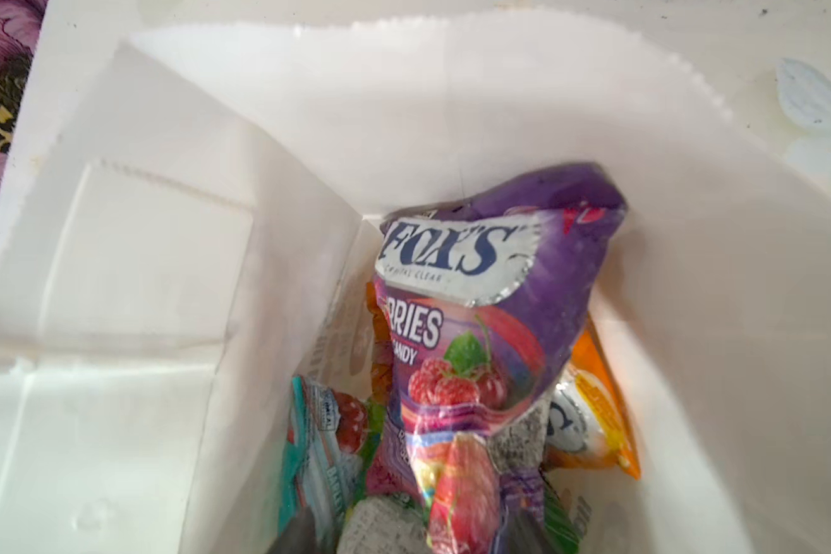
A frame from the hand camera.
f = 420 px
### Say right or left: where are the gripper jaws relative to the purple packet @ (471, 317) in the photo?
left

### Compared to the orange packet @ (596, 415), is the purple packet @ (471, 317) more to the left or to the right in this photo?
left

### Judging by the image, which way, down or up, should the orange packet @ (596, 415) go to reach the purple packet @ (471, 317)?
up

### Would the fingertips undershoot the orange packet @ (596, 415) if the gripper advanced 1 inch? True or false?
true

